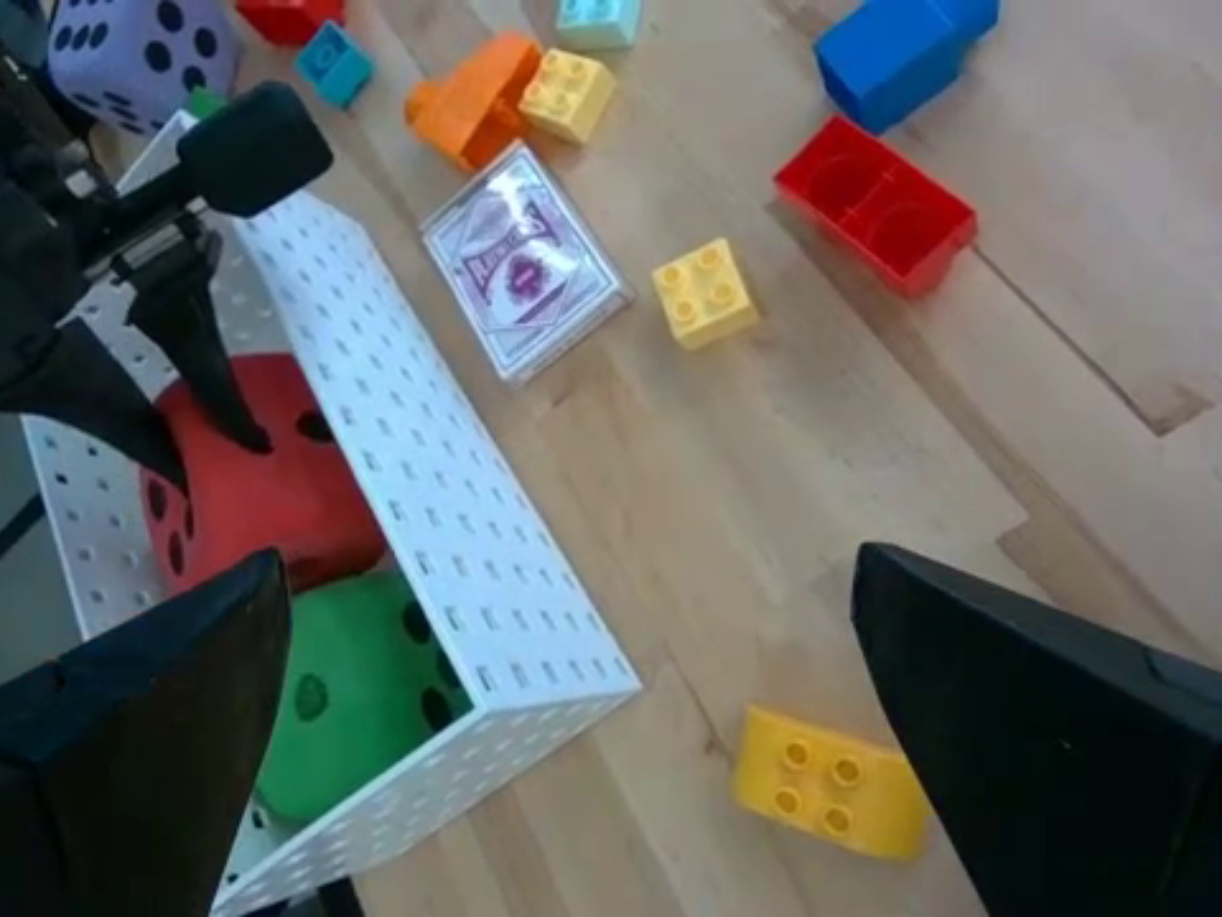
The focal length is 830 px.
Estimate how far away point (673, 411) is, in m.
0.342
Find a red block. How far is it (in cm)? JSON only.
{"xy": [859, 189], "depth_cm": 28.5}
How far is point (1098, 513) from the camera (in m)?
0.263
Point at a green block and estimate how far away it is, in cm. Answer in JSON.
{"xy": [372, 696], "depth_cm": 29.3}
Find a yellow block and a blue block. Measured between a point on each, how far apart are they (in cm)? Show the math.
Yellow block: pixel (818, 780), depth ≈ 27.2 cm
Blue block: pixel (332, 62), depth ≈ 45.4 cm
Difference across the image ≈ 38.0 cm
Depth difference = 45.4 − 27.2 = 18.2 cm
Straight-line distance = √(difference across the image² + depth difference²) = √(38.0² + 18.2²) = 42.1 cm
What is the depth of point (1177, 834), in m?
0.062
